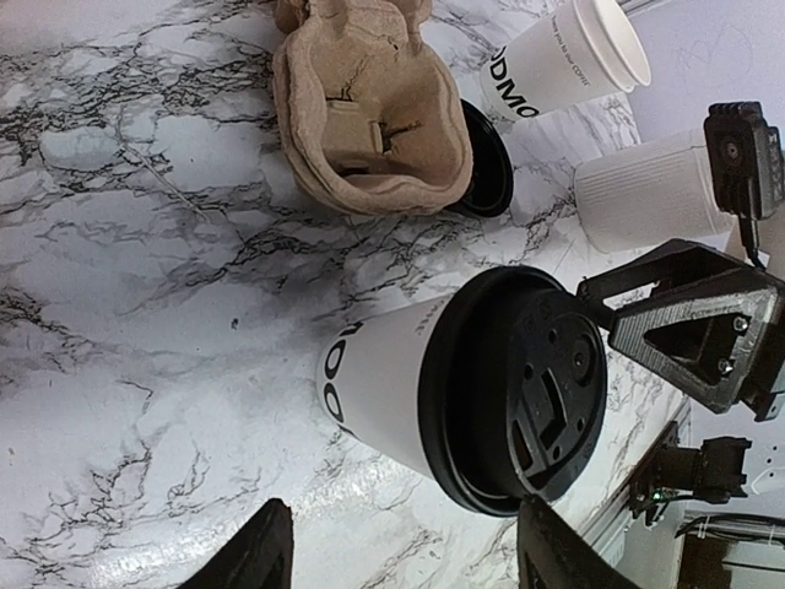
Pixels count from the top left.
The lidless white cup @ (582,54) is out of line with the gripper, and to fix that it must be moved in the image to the left.
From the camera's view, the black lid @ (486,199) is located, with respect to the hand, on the right.
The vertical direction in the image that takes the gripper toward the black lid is up.
